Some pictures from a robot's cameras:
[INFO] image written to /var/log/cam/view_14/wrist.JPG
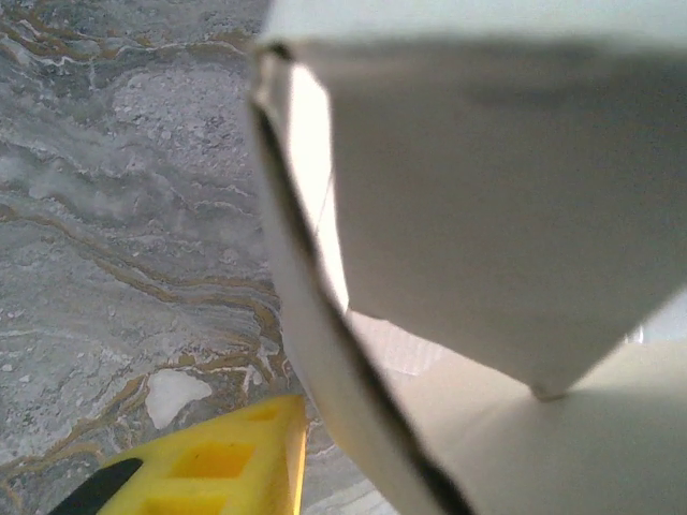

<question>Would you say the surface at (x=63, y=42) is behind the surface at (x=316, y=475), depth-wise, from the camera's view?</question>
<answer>yes</answer>
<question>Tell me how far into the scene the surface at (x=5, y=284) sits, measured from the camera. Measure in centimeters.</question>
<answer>14.6 centimetres</answer>
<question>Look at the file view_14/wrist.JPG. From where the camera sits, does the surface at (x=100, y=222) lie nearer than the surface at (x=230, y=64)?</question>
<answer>yes</answer>
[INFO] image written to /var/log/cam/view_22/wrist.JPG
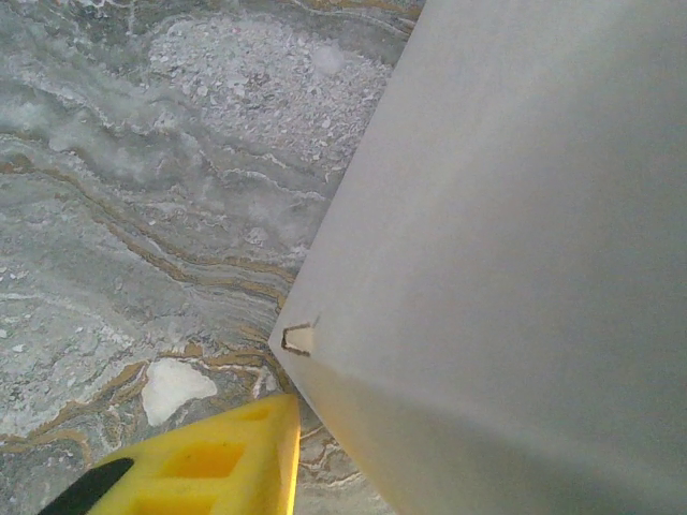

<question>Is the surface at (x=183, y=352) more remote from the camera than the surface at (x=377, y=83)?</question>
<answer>no</answer>
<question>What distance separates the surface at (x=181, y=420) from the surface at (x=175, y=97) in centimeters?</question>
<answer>10.9 centimetres</answer>
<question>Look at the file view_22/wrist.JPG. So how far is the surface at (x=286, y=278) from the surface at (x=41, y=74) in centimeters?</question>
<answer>11.2 centimetres</answer>
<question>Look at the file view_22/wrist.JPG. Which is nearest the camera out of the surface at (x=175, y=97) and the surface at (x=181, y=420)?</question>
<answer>the surface at (x=181, y=420)</answer>
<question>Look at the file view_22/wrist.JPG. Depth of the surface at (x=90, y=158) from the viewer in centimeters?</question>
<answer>14.1 centimetres</answer>
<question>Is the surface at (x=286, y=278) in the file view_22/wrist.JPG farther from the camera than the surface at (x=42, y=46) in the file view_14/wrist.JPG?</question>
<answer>no</answer>
